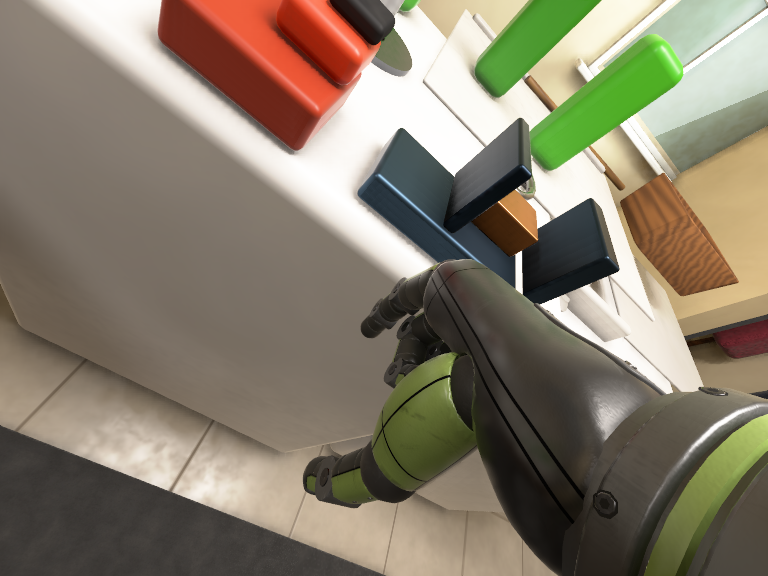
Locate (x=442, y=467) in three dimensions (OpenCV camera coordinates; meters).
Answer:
(0.017, 0.054, 0.100)

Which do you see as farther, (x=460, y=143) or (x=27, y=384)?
(x=27, y=384)

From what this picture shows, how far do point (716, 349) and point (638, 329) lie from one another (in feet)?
4.751

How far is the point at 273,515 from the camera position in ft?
3.213

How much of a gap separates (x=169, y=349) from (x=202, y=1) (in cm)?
60.4

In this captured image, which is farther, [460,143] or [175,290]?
[460,143]

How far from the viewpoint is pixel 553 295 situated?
0.352m

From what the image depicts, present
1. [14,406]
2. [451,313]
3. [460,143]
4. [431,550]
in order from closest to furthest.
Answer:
[451,313] → [460,143] → [14,406] → [431,550]

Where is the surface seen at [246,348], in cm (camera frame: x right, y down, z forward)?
(-22.9, 10.1, 56.0)

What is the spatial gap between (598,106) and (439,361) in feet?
2.426

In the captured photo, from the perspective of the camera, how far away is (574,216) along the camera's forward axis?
373mm

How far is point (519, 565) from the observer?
1439mm

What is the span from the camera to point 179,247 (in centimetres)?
40.3

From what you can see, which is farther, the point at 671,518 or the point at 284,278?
the point at 284,278

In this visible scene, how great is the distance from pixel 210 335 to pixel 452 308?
0.549 meters

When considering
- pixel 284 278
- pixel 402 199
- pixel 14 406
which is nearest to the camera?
pixel 402 199

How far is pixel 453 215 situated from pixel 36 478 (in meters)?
1.037

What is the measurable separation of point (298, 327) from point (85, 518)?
76.6 centimetres

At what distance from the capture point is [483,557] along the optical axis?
1348mm

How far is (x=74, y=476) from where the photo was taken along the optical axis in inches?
30.07

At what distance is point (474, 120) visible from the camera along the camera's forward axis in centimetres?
60.5

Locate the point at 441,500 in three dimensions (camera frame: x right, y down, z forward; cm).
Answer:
(21.1, 78.0, 123.3)

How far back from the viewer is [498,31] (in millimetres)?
1654
